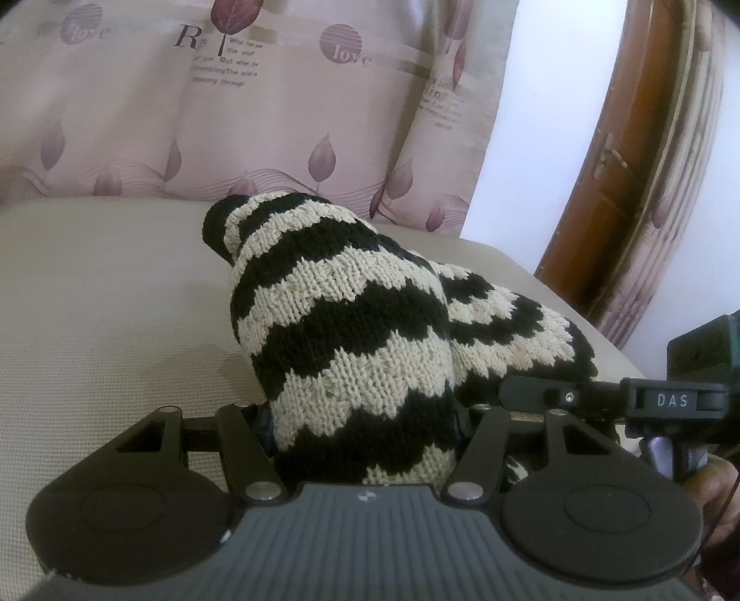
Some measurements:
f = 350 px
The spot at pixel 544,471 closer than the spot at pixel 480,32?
yep
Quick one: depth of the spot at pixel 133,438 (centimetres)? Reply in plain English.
The spot at pixel 133,438 appears at a camera distance of 7.3 centimeters.
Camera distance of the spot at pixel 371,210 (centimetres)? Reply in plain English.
The spot at pixel 371,210 appears at a camera distance of 69.7 centimeters.
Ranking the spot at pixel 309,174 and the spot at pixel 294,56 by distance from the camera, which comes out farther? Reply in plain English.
Of the spot at pixel 309,174 and the spot at pixel 294,56, the one farther from the camera is the spot at pixel 309,174.
